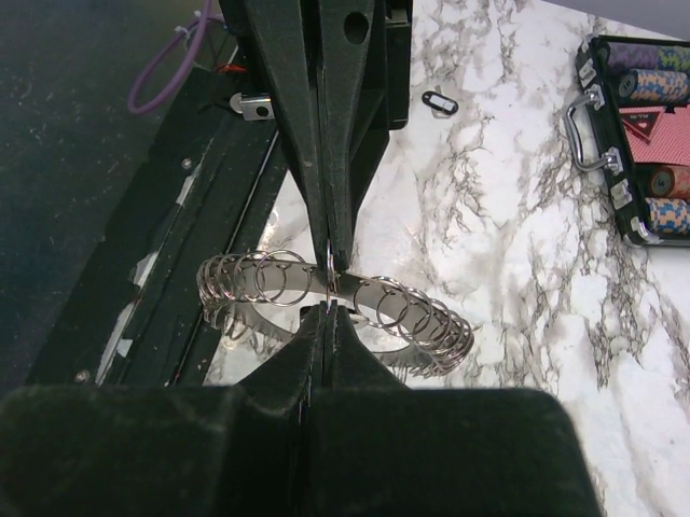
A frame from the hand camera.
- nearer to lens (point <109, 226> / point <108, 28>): Point <109, 226>
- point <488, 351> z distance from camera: 42.7 centimetres
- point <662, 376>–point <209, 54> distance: 63.8 centimetres
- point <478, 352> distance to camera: 42.6 centimetres
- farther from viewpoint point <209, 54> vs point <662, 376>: Point <209, 54>
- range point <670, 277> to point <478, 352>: 25.2 centimetres
